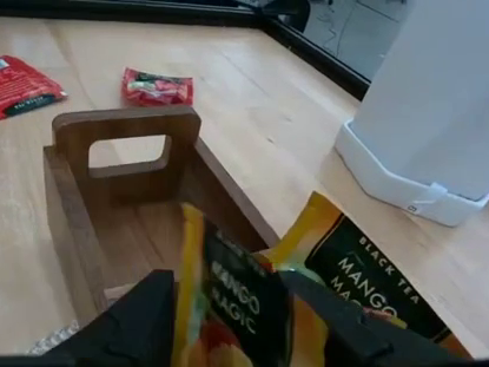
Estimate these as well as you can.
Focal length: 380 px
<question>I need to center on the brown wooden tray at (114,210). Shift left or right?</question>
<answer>Left</answer>
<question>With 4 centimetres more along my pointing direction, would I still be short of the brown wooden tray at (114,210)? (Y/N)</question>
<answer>Y</answer>
